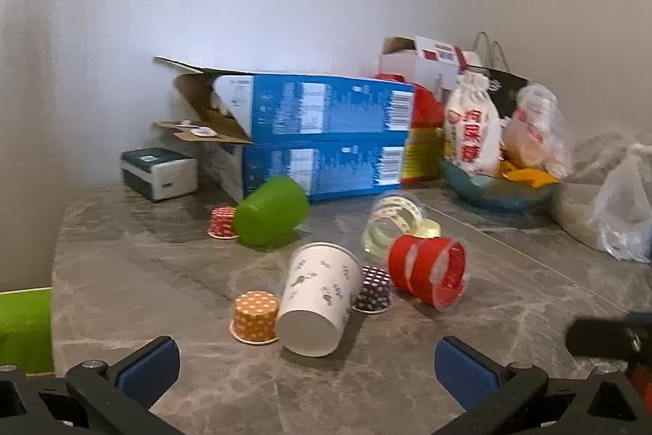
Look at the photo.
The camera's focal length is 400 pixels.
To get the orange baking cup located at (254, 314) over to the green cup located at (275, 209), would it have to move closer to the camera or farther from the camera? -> Farther.
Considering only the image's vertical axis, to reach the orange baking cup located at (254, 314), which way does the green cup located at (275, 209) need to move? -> Down.
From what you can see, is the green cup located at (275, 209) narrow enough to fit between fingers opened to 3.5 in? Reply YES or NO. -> YES.
